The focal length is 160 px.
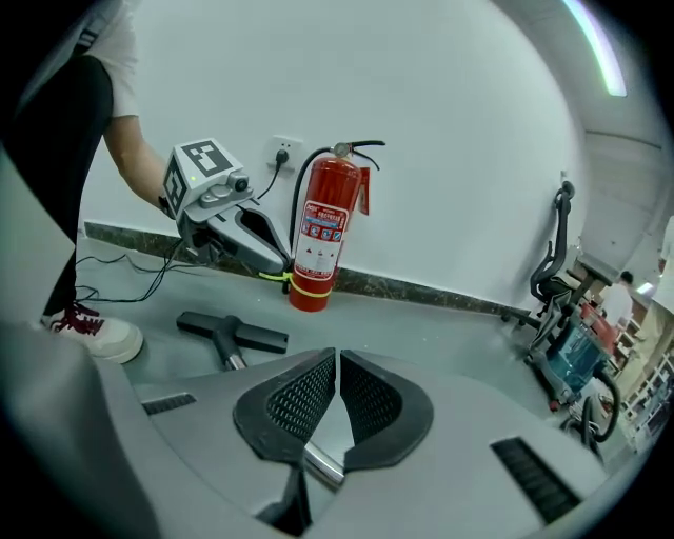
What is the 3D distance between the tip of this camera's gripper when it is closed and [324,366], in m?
0.01

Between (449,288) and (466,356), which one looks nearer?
(466,356)

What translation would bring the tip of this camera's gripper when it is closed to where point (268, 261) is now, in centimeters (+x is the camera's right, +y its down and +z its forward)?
(-7.3, -6.4, 6.4)

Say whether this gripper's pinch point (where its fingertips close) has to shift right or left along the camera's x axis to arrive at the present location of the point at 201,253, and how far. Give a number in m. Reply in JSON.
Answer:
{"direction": "left", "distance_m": 0.176}

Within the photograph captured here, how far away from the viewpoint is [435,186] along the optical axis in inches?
18.89

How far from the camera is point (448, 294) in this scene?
72.3 centimetres

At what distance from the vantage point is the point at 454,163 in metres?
0.44

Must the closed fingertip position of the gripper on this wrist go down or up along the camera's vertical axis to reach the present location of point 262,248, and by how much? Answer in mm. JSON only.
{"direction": "up", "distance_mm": 79}

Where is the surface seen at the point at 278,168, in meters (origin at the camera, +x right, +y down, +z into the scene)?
(-0.171, -0.294, 0.393)

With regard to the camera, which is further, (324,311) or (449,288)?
(449,288)

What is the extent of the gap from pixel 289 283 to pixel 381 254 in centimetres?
34.9

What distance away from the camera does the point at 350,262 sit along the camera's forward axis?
1.898 feet

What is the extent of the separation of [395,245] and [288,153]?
0.47 metres

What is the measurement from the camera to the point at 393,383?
0.203 feet

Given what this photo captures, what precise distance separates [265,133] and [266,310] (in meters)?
0.52

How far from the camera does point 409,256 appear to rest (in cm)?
59.8

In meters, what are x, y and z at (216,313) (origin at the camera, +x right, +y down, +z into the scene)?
(-0.324, 0.111, 0.354)

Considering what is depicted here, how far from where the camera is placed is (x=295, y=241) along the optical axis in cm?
48.1

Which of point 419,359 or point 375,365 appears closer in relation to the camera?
point 375,365

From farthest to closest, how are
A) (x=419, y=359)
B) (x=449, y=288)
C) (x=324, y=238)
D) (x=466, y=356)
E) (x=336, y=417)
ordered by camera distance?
1. (x=449, y=288)
2. (x=466, y=356)
3. (x=419, y=359)
4. (x=324, y=238)
5. (x=336, y=417)

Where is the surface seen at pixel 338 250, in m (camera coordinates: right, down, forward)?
(0.001, -0.057, 0.418)

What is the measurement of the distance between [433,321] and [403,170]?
2.028 ft

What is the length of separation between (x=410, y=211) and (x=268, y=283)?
22.40 inches

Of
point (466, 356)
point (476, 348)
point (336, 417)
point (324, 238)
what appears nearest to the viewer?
point (336, 417)

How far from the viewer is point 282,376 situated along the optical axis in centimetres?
6.8

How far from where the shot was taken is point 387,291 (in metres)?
0.65

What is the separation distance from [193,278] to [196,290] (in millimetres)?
67
